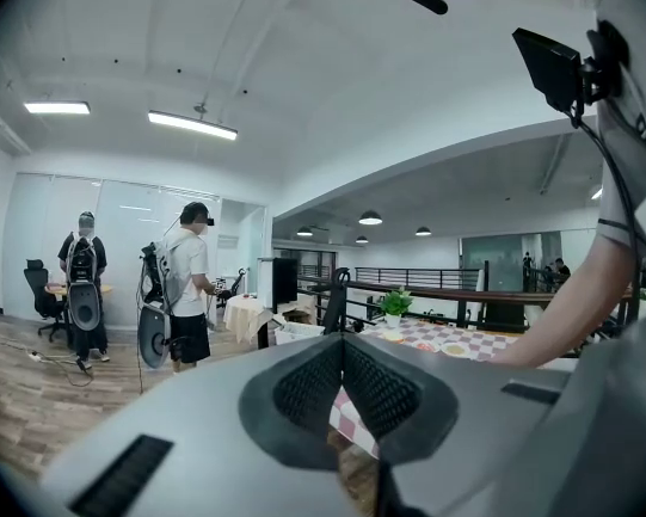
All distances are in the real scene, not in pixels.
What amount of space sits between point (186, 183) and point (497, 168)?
6.639 meters

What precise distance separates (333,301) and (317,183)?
1.804m

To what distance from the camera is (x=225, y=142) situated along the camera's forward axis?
282.2cm

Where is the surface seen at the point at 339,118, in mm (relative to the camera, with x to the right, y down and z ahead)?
(205, -1968, 2115)

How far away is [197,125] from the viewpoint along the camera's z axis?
1.678 m

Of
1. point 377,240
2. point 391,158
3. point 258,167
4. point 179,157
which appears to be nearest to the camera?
point 391,158

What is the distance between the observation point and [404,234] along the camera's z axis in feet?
22.871

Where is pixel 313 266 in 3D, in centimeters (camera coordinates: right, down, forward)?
(-44.9, 39.5, 843.0)

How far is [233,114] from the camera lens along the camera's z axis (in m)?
2.366

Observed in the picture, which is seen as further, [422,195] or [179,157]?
[422,195]

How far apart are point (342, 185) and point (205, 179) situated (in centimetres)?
249.4

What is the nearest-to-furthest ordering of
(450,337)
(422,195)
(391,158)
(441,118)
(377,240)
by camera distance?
(450,337) < (441,118) < (391,158) < (422,195) < (377,240)

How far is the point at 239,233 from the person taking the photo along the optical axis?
3664mm

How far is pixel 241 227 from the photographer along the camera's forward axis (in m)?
3.676

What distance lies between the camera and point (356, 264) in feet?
30.628

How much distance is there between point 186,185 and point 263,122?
5.689 feet

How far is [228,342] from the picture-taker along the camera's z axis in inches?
97.28

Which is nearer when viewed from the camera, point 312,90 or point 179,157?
point 312,90

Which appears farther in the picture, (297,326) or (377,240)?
(377,240)

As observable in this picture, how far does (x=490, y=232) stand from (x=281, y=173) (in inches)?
256.84

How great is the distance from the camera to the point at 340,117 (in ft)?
6.867

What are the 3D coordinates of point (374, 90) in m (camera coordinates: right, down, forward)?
(0.588, -2.043, 1.608)

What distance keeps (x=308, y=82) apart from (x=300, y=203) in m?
1.892
